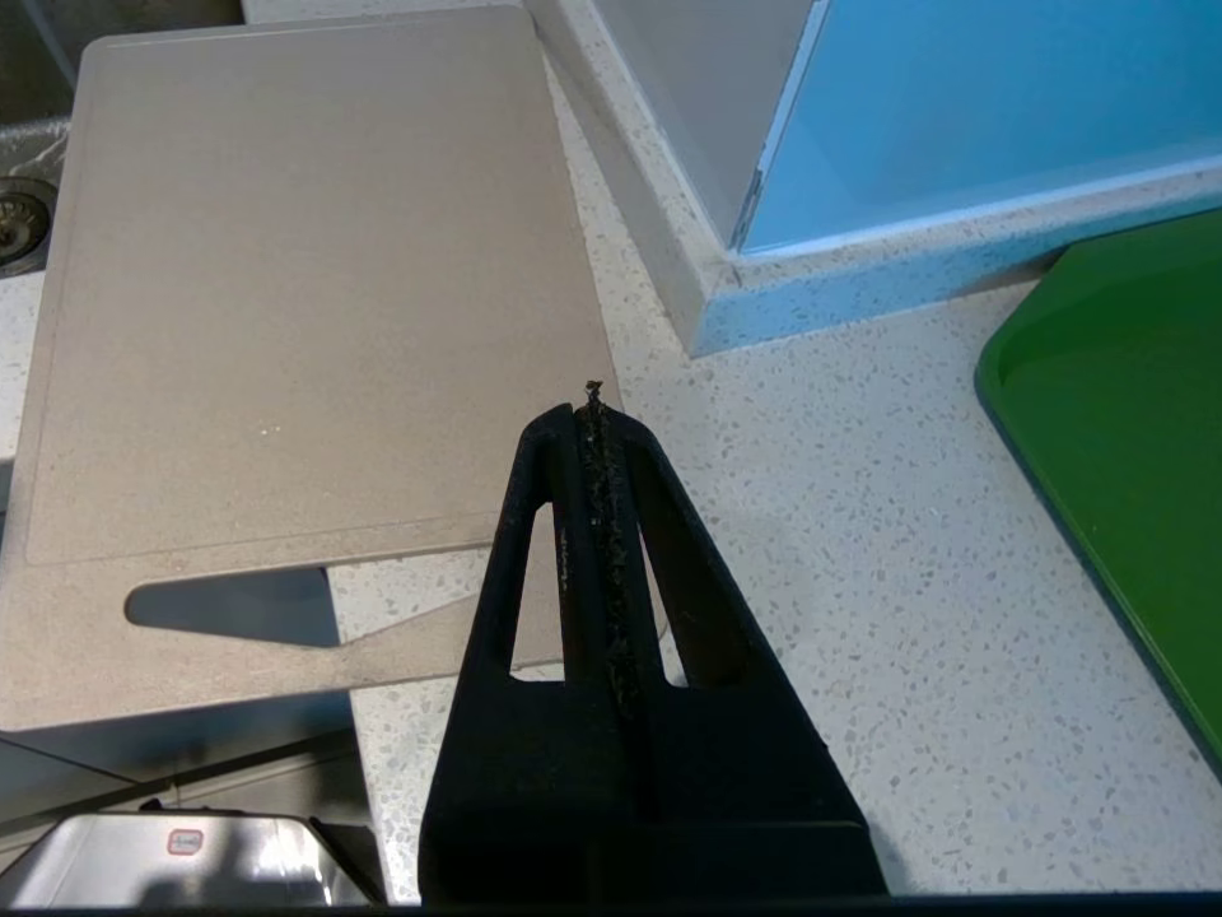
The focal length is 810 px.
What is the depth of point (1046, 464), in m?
0.322
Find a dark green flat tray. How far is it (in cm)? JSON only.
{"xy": [1167, 445], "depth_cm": 32.5}
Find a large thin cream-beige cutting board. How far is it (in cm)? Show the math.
Location: (302, 292)
Opposite edges: (26, 386), (607, 339)
Size in the image = √((607 − 26)² + (386 − 339)²) = 583 px
Actual size ≈ 25.1 cm
Distance from the camera = focal length × actual size / size in the image = 810 × 25.1 / 583 = 34.9 cm
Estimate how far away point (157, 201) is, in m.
0.391
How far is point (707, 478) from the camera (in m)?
0.322
